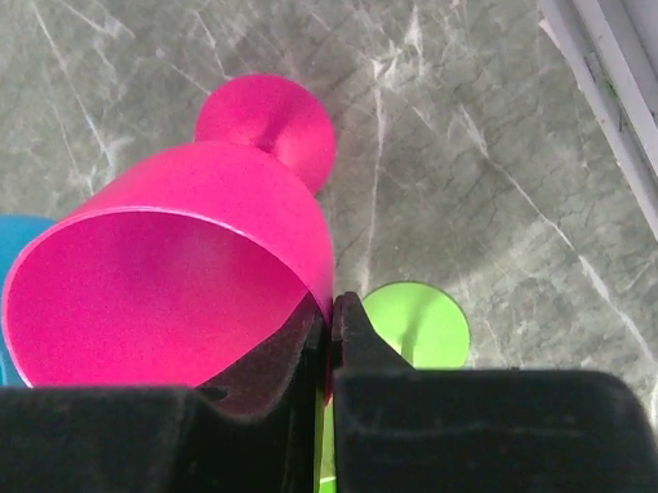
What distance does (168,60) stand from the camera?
29.5 centimetres

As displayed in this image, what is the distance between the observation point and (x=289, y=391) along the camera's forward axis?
0.245 ft

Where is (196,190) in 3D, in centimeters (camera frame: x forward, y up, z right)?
(12.7, 1.4, -3.3)

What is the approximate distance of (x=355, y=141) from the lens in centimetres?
28.8

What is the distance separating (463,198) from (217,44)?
0.540ft

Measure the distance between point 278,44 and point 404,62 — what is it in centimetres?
7.1

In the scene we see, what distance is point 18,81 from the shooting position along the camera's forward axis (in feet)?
1.042

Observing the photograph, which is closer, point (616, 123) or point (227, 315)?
point (227, 315)

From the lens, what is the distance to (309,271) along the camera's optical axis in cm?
12.8

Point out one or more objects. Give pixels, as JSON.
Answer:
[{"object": "magenta glass", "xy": [177, 256]}]

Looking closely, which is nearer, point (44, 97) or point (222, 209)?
point (222, 209)

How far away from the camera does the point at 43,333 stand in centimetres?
14.5

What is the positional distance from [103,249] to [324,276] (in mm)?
76

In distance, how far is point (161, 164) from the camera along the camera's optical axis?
5.66 inches

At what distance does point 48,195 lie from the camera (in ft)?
1.113

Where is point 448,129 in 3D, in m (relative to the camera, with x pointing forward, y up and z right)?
(0.276, 0.065, 0.066)

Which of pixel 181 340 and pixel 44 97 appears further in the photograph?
pixel 44 97

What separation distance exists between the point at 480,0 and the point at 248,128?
13.9cm
